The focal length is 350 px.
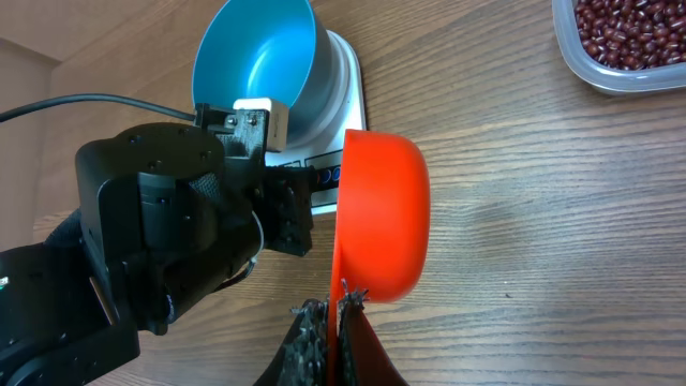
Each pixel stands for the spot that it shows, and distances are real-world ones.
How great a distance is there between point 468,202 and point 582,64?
0.137m

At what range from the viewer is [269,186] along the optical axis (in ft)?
0.925

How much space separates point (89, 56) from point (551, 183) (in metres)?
0.911

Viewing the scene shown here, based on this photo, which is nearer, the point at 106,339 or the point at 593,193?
the point at 106,339

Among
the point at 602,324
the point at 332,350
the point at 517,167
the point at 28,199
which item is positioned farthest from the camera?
the point at 28,199

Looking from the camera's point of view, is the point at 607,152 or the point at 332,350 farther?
the point at 607,152

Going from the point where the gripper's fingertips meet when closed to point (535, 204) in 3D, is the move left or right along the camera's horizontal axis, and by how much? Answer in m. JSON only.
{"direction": "right", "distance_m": 0.164}

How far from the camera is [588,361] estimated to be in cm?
26.0

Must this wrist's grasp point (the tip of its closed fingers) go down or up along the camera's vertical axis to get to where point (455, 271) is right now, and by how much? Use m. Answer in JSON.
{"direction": "down", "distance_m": 0.038}

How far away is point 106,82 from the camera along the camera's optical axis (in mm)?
701

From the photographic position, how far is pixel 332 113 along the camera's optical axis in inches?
14.44

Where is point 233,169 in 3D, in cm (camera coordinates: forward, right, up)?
(27.6, -8.5, 1.7)

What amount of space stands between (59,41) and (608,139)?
3.262 ft

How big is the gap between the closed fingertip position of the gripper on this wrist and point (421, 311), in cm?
25.7

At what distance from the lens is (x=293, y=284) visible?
0.405m

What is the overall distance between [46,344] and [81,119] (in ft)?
2.420

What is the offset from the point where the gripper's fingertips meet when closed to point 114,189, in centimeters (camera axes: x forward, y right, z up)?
(6.5, -10.4, 3.6)

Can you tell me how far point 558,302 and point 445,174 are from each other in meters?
0.141

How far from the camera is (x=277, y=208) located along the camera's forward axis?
0.287 m

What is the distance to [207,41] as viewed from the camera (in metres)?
0.382

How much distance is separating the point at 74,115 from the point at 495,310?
88.9 centimetres

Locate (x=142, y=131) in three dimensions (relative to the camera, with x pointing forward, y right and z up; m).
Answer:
(0.191, -0.109, 0.033)

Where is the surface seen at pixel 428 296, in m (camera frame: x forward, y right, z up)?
(0.326, 0.083, -0.099)

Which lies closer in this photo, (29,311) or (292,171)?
(29,311)

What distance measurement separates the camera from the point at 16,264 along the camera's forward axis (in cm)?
18.4

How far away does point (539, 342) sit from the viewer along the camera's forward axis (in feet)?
0.909

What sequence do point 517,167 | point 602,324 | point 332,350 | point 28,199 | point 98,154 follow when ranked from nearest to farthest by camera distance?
point 332,350 → point 98,154 → point 602,324 → point 517,167 → point 28,199
